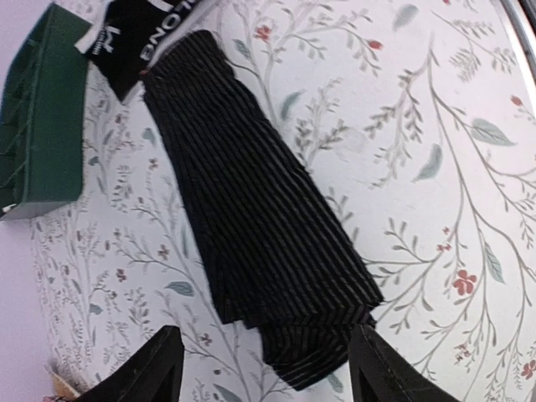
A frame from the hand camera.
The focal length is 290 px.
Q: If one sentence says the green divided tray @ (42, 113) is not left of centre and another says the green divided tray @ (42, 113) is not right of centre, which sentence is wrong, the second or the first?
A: the first
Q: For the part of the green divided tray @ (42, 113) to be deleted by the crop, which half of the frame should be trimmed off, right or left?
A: left
